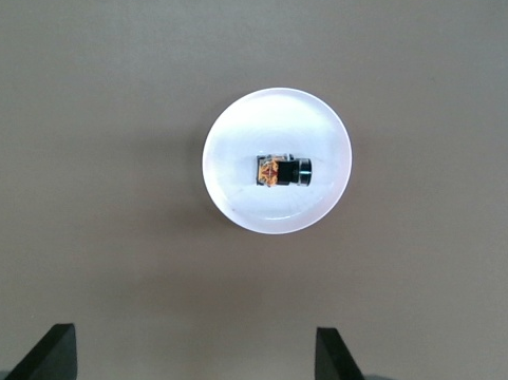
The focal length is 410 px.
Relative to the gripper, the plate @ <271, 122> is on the right.
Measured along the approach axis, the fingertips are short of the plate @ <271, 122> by 36 centimetres.
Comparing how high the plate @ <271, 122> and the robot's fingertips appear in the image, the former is higher.
